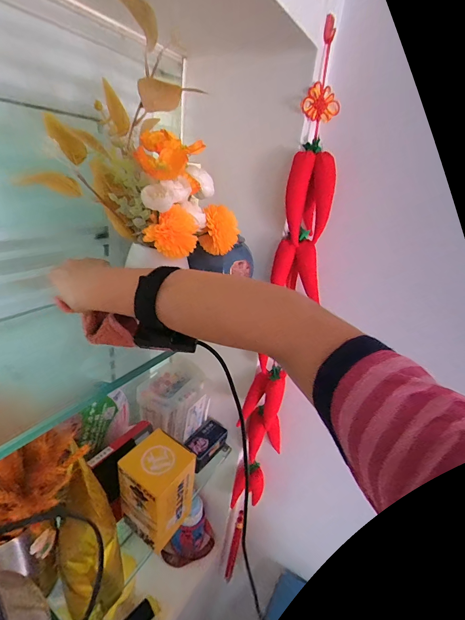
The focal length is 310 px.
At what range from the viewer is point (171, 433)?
0.679m

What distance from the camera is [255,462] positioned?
75.6 cm

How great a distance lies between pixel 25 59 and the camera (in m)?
0.364

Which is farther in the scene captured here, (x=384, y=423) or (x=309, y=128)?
(x=309, y=128)

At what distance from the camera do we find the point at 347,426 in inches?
8.82

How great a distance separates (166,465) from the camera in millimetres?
517

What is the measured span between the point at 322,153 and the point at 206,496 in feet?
2.933

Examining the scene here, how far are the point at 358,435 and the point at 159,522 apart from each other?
0.433 m

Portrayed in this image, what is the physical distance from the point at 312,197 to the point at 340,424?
395mm

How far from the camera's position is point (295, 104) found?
0.458 m

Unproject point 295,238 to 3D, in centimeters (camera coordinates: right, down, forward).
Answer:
(10.5, -11.9, 51.3)

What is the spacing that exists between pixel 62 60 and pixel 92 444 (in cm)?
61.6

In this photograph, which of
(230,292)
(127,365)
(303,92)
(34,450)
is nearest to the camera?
(230,292)

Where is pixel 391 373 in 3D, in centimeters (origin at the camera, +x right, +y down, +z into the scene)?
(11.2, 4.5, 21.7)

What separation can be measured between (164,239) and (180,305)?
109mm

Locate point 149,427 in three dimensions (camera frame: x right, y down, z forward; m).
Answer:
(-0.174, 0.245, 0.642)

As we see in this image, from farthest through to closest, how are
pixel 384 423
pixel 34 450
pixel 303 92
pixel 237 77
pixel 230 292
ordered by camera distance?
pixel 237 77, pixel 303 92, pixel 34 450, pixel 230 292, pixel 384 423

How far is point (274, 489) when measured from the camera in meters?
0.772

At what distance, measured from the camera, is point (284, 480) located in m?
0.754

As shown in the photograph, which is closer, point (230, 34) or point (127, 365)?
point (230, 34)

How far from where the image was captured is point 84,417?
580 mm

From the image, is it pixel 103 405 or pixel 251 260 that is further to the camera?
pixel 103 405

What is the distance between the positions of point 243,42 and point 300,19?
8.6cm
